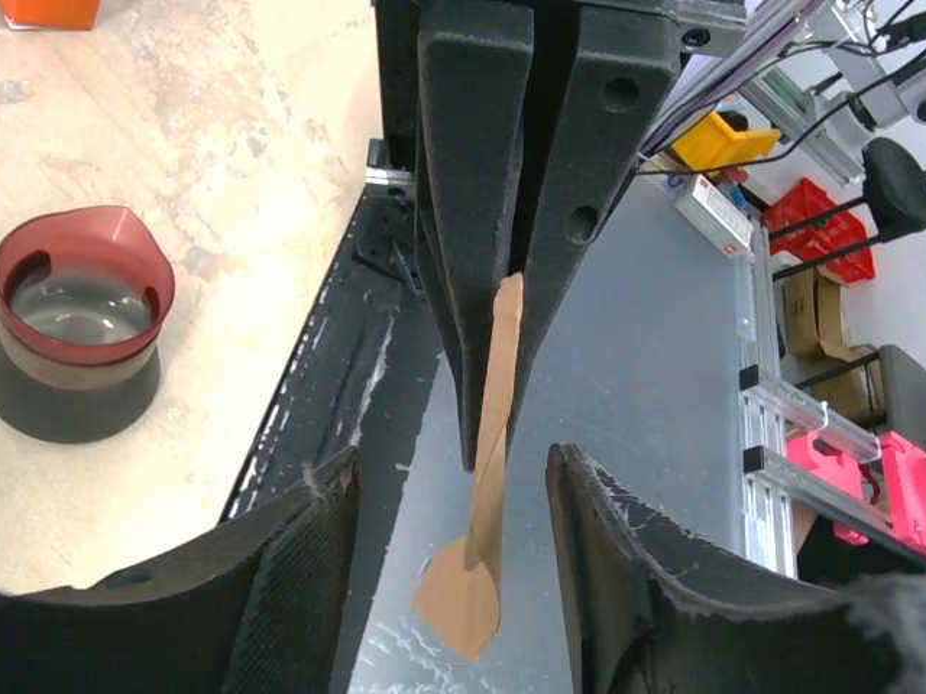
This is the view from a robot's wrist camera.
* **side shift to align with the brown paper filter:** left by 4 mm
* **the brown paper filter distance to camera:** 171 mm
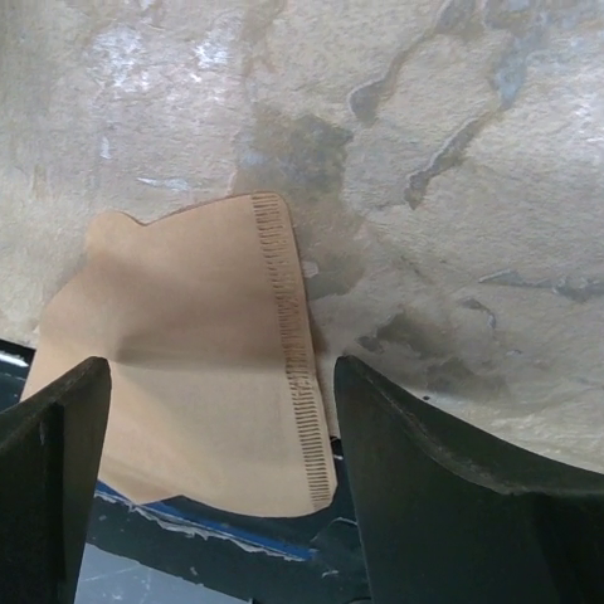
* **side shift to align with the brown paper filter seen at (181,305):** left by 11 mm
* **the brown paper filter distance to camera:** 151 mm
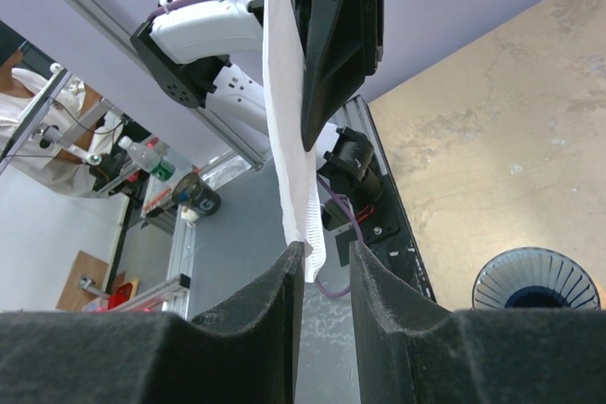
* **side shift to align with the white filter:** left by 15 mm
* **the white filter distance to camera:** 174 mm
